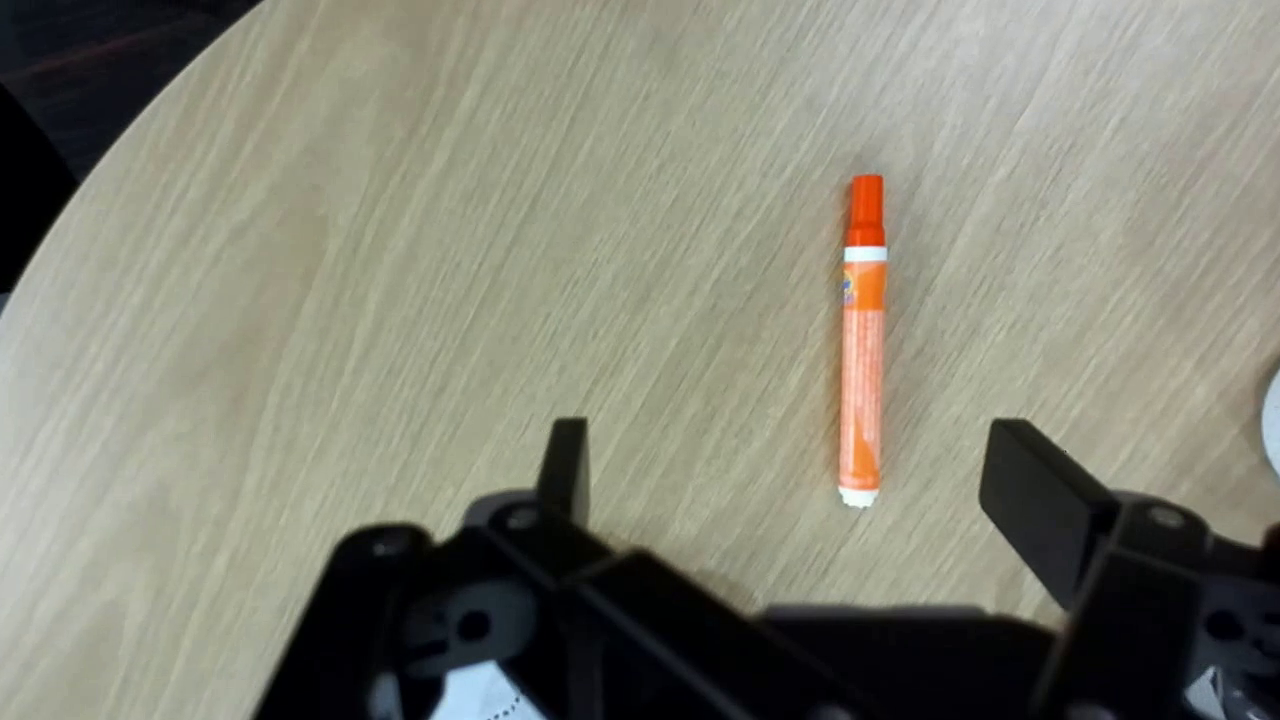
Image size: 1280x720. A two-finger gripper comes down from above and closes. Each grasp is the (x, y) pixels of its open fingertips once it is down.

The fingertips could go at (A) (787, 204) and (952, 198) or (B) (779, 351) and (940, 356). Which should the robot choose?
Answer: B

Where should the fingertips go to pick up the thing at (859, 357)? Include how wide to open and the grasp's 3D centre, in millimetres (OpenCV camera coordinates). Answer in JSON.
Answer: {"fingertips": [[812, 343], [907, 343]], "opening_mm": 38, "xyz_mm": [87, -8, 297]}

